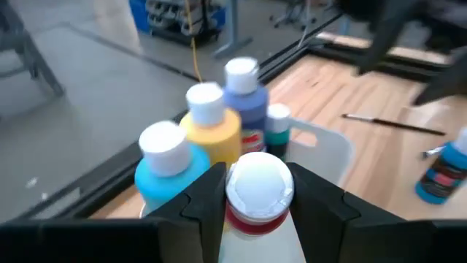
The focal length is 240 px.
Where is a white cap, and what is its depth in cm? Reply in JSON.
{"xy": [164, 145], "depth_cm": 13.0}
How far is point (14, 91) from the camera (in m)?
2.21
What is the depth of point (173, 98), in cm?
205.5
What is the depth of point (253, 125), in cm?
21.4
